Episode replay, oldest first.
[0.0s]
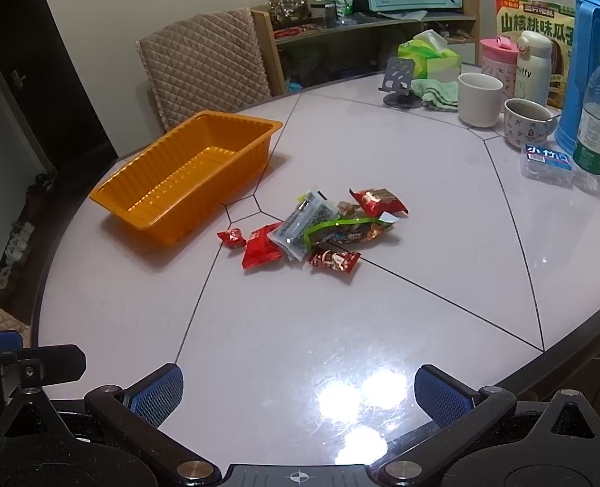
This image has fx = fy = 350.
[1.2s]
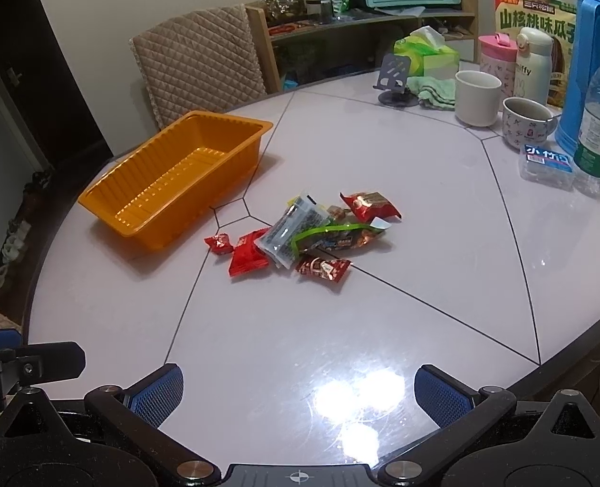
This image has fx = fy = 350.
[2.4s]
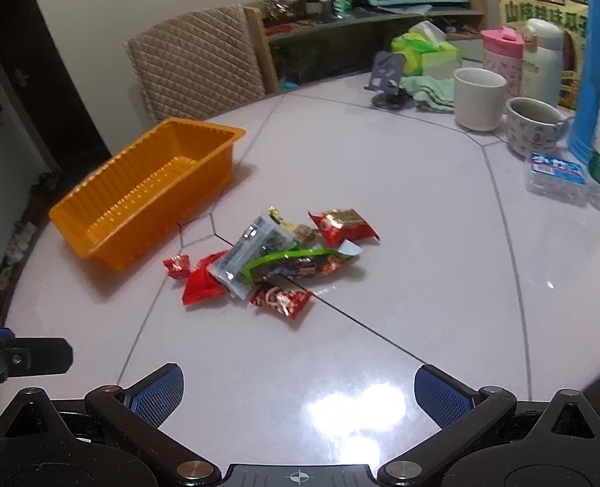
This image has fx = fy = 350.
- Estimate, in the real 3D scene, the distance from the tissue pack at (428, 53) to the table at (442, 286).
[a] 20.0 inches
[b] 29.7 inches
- a
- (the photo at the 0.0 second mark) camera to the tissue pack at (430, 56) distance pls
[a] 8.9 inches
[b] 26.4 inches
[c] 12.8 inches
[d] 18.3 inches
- b
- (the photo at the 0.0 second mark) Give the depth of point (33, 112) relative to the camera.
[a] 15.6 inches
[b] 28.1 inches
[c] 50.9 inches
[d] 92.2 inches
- d
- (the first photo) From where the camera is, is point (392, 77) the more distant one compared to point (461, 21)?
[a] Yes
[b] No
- b
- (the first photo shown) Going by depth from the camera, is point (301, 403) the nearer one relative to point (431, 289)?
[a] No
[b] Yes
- b
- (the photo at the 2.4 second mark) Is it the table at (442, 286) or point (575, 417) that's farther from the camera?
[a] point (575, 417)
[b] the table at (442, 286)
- b
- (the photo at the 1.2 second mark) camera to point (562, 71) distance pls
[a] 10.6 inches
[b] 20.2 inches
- b
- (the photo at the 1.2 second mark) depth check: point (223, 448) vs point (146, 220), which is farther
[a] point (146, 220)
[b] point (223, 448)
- a
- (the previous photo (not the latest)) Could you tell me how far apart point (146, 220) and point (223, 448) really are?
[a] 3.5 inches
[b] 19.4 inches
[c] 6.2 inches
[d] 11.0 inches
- d
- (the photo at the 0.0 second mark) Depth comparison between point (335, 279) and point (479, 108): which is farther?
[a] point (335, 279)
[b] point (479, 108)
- b
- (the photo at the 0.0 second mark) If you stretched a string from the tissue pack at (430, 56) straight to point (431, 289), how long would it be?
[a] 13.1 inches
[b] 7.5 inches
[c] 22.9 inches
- c
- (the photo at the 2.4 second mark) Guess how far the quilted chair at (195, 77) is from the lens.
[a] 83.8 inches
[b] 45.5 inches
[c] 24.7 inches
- b
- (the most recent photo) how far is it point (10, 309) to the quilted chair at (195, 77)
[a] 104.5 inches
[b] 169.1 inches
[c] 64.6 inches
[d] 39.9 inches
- d
